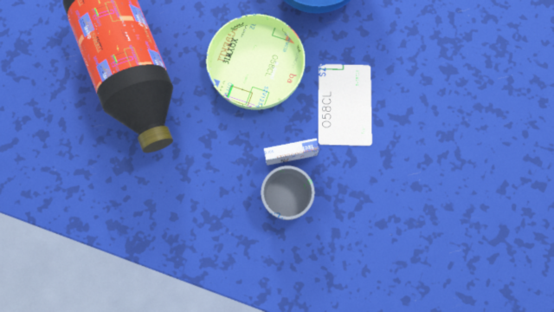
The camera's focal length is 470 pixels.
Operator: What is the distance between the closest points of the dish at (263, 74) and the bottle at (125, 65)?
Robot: Approx. 3.8 centimeters
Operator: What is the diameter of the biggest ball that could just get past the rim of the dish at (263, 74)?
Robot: Approx. 9.8 centimeters
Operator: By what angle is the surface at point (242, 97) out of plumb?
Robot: Approx. 90°
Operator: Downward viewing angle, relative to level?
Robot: Approx. 79°
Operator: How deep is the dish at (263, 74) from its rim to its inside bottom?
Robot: Approx. 1.5 centimeters
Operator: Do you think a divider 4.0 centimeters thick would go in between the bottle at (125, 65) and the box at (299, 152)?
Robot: Yes
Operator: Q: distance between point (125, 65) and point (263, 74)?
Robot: Approx. 14.0 centimeters
